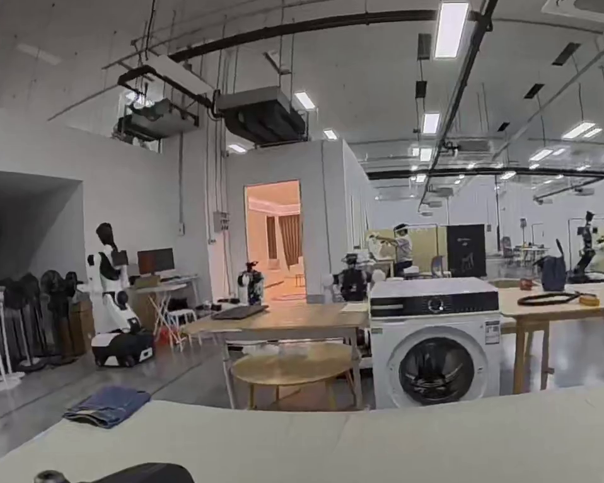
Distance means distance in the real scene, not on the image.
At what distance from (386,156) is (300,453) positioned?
8874 mm

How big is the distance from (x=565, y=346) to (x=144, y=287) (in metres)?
5.358

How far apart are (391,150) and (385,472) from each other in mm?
8997

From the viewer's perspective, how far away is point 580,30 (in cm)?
483.1

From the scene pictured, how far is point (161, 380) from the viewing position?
10.319 feet

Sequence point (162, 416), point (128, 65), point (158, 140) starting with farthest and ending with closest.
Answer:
point (158, 140)
point (128, 65)
point (162, 416)

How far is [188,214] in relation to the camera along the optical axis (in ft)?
21.601

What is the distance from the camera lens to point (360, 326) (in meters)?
1.532

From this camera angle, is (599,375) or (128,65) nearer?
(599,375)

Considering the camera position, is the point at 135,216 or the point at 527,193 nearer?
the point at 135,216

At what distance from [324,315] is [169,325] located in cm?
342.9

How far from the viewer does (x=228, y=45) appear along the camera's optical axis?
4.208m

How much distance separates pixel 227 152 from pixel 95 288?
422.5 centimetres

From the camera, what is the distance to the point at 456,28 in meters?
3.312

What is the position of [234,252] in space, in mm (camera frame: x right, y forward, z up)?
(-1341, 7077, -188)

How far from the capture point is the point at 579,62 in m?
5.834

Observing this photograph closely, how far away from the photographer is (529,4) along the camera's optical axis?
4538 mm

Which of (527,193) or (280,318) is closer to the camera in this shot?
(280,318)

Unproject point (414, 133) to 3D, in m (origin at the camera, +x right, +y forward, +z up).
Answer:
(2.783, 8.790, 2.870)

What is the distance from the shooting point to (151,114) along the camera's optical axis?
5.479m

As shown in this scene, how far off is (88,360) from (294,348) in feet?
10.760

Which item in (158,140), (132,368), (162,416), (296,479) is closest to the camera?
(296,479)

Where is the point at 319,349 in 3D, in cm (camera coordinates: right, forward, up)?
(9.6, 222.1, -68.6)
